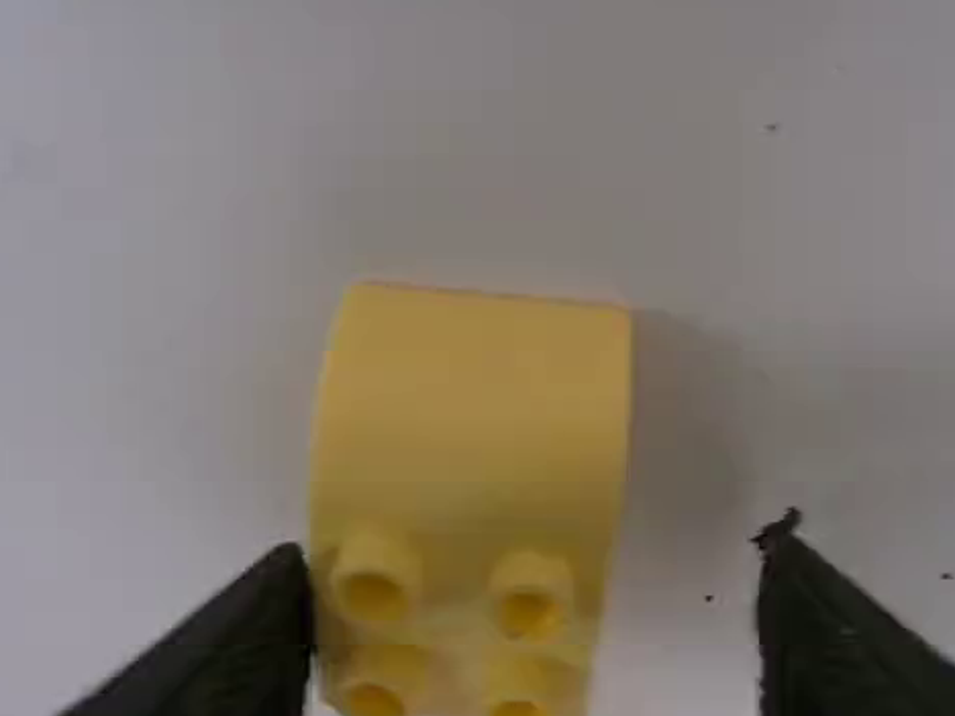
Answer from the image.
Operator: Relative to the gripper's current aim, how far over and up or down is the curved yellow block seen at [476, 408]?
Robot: Left by 6mm / up by 27mm
